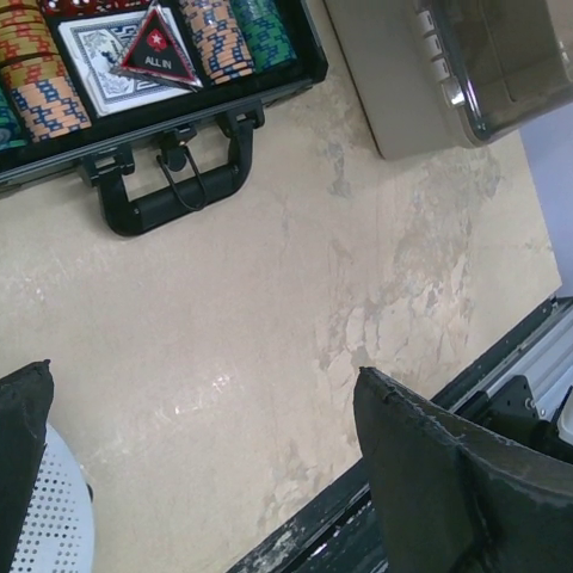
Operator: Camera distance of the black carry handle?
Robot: 363 millimetres
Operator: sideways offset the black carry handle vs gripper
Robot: Left: 61 millimetres
